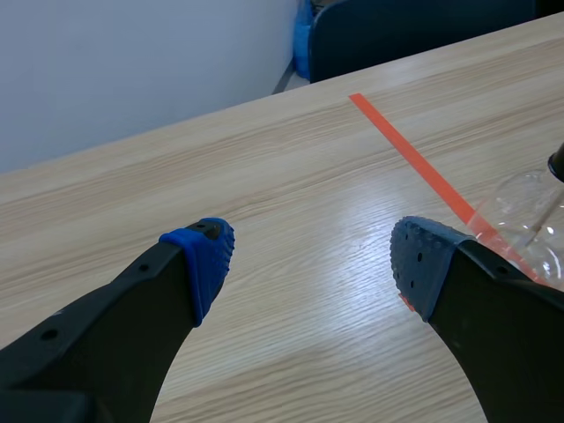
From the camera, how far is pixel 477,59 in centimetres?

54.9cm

Is pixel 278,225 nearer the camera than pixel 33,114, or is it the reverse?

pixel 278,225

So how far away from us is pixel 415,396 in this picture in centimetres?

25.8cm

What's the depth to pixel 285,48 in centimetres?

172.9cm

Does pixel 127,196 lie farther from the camera than pixel 243,309?

yes

Using depth, how far is pixel 278,225 from pixel 477,59 in centimetres?

44.4cm

